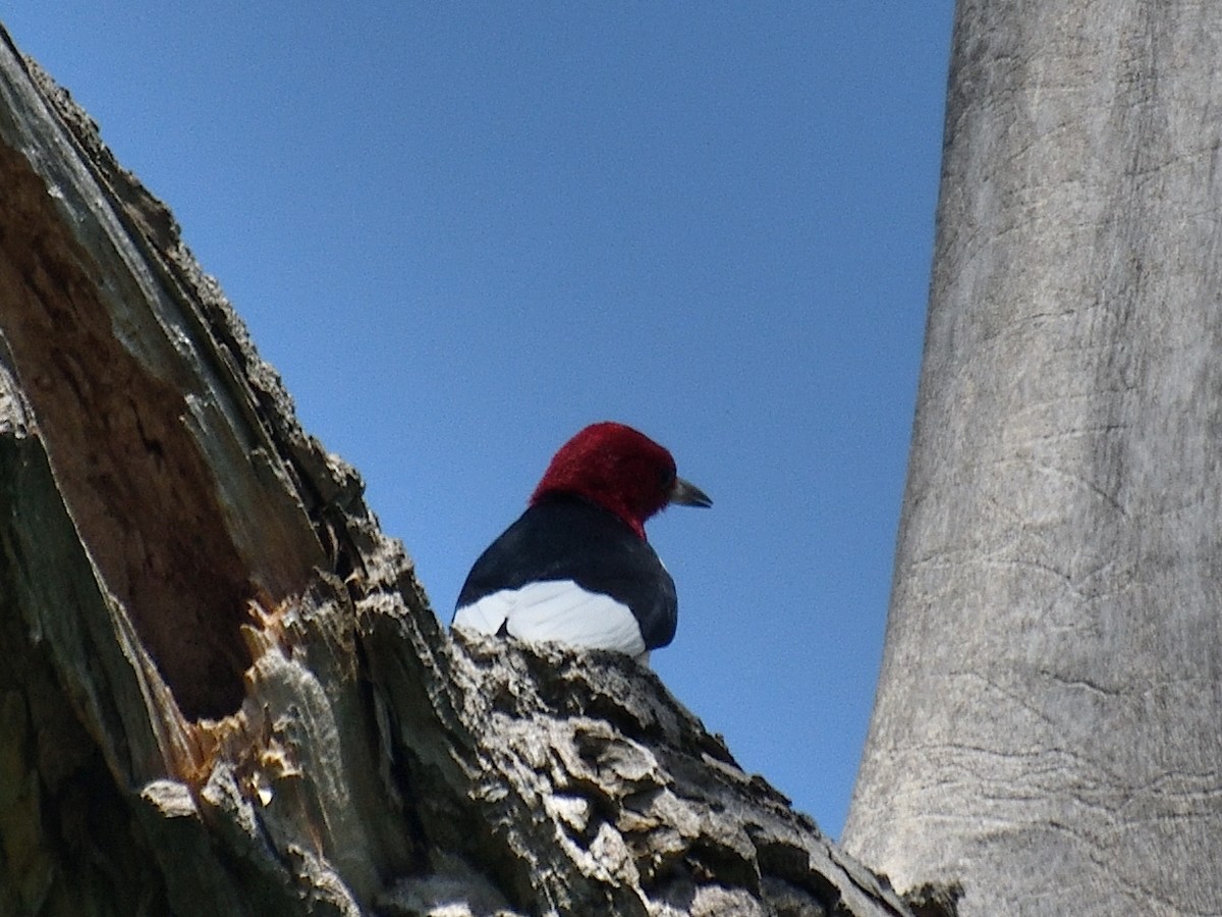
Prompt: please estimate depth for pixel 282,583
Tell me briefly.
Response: 463 millimetres from the camera.

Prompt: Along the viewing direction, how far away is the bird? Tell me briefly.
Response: Maybe 841 millimetres.

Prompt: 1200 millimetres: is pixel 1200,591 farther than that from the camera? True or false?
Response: false

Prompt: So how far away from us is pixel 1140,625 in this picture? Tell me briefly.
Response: Somewhere near 557 millimetres.

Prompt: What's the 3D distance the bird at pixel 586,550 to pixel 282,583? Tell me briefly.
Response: Roughly 382 millimetres.

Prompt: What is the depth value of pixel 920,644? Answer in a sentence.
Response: That's 582 millimetres.

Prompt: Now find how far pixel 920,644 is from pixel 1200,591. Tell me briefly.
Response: Somewhere around 74 millimetres.

